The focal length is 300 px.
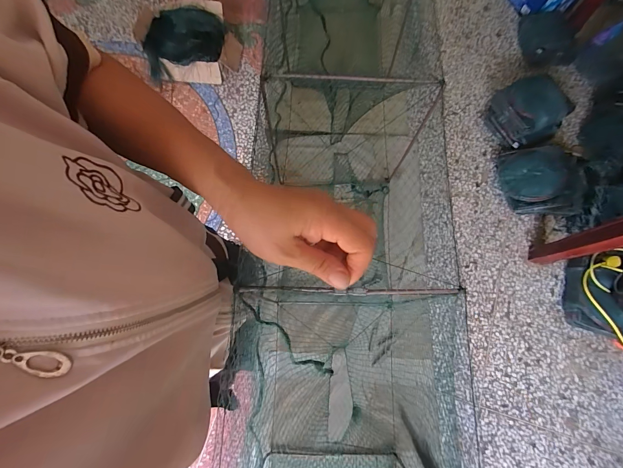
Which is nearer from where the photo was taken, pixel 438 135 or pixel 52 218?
pixel 52 218

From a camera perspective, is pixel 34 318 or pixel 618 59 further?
pixel 618 59

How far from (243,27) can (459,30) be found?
1.117 meters

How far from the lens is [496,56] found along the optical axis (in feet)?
4.967

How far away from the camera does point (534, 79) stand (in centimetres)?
136.2

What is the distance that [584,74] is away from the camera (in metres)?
1.451

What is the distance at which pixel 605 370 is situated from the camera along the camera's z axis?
0.993m

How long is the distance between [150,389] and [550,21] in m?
2.231

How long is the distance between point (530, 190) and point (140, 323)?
4.656ft

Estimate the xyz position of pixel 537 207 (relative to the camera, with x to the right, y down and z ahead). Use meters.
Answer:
(0.897, -0.107, 1.183)

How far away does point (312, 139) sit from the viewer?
60.9 centimetres

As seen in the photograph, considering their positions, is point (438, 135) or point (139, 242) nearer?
point (139, 242)

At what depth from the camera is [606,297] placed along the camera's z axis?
107.0cm

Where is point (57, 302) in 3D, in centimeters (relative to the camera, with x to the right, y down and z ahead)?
(-12.2, 3.3, 14.4)

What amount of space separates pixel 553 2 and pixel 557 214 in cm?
111.7

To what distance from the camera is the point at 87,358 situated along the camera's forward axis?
0.156 m

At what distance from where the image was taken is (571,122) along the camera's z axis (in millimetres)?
1347

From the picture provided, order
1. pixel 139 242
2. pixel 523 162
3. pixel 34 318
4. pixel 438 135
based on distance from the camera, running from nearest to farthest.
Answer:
pixel 34 318
pixel 139 242
pixel 523 162
pixel 438 135

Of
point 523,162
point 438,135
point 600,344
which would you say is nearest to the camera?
point 600,344

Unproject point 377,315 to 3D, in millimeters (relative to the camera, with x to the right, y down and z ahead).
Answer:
(112, 139, 508)

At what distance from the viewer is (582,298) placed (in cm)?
110.5

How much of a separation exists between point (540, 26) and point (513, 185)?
1.002m

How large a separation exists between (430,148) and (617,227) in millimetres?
690
